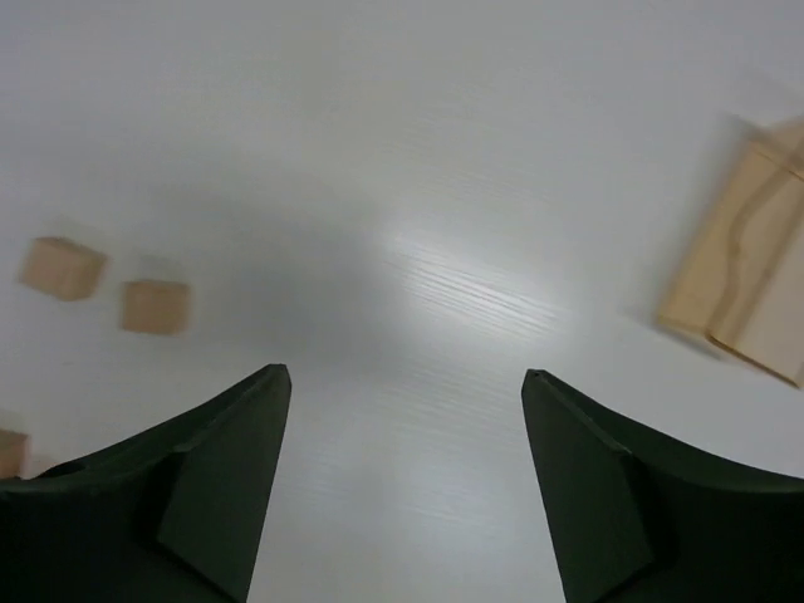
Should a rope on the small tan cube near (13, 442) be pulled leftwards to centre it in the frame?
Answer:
no
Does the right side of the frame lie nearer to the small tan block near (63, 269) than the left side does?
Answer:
no
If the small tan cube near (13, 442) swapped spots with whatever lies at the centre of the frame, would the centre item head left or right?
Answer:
left
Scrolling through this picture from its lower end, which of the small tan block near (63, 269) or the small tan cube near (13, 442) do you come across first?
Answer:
the small tan cube
